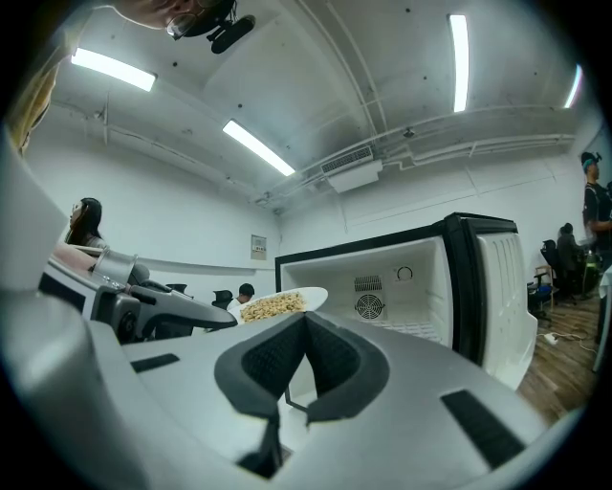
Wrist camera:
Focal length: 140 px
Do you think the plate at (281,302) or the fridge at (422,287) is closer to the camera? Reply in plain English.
Looking at the plate at (281,302) and the fridge at (422,287), what sits nearer the lens is the plate.

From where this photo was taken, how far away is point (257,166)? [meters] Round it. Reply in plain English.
From the viewpoint of this photo, point (257,166) is 2.45m away.

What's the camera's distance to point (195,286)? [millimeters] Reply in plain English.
Relative to the camera, point (195,286) sits at a depth of 1852mm.

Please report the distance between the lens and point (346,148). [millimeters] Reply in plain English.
Point (346,148) appears at a camera distance of 1820mm.

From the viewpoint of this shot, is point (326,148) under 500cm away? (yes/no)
Yes.

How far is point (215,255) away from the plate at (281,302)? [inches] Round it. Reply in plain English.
As the crow flies, point (215,255) to the plate at (281,302) is 100in.

